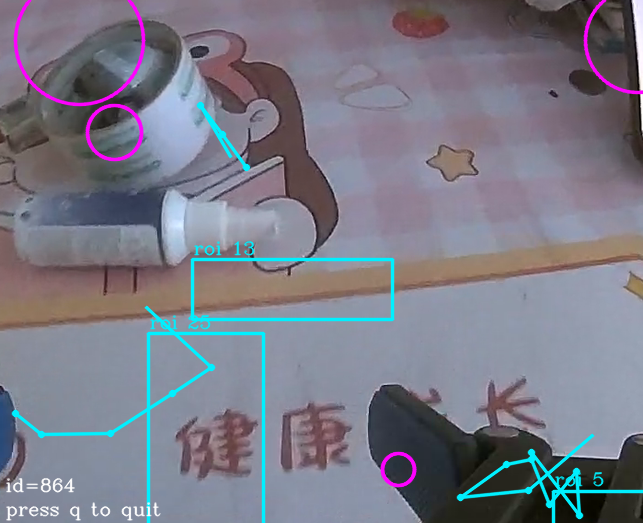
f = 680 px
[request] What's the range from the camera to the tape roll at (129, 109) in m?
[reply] That's 0.304 m.
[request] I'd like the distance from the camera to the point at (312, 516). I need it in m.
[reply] Somewhere near 0.228 m.
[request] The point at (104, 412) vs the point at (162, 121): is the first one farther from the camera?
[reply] no
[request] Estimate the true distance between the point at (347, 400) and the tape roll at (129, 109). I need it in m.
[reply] The distance is about 0.165 m.
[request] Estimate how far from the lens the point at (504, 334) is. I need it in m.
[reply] The camera is 0.275 m from the point at (504, 334).
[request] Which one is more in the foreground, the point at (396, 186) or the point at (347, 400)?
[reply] Closer: the point at (347, 400)
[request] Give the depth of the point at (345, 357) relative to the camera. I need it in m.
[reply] It's 0.271 m away.
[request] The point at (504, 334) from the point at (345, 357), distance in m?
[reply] Close to 0.067 m.
